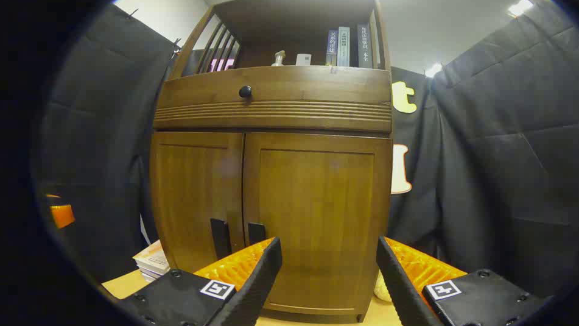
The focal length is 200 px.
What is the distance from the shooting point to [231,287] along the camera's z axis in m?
0.073

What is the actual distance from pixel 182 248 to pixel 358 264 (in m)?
0.462

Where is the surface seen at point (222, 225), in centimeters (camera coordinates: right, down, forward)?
(-14.9, 14.8, 38.3)

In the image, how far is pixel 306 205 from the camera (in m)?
0.355

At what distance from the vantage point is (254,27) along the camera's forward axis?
0.663m

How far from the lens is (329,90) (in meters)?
0.355

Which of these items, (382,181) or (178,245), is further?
(178,245)

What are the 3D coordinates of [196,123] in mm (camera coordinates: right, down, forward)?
(-223, -101, 413)

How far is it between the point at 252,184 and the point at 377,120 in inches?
11.00

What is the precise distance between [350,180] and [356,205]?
0.053 m

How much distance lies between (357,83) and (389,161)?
0.618ft

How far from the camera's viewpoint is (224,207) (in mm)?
394

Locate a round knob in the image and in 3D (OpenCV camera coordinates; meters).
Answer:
[245,92], at (-0.098, -0.165, 0.379)

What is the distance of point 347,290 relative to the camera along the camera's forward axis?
13.44 inches

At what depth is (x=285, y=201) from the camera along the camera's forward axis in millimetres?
364

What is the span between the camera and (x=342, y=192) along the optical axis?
340mm
